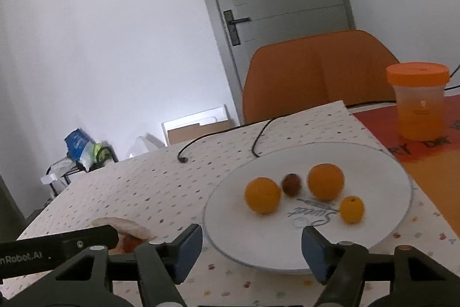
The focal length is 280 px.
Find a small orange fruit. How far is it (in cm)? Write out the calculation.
Position in the image: (261, 193)
Edges: (258, 213), (266, 178)
Apparent size = √((266 − 258)² + (213 − 178)²) = 36 px
Real size ≈ 3.9 cm
Depth = focal length × real size / apparent size = 280 × 3.9 / 36 = 30.3 cm
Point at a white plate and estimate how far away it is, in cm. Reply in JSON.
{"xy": [265, 242], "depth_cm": 25.9}
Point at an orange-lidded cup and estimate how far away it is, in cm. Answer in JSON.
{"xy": [419, 85], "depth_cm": 31.6}
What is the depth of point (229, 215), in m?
0.286
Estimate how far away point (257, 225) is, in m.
0.285
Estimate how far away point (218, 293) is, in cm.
22.1
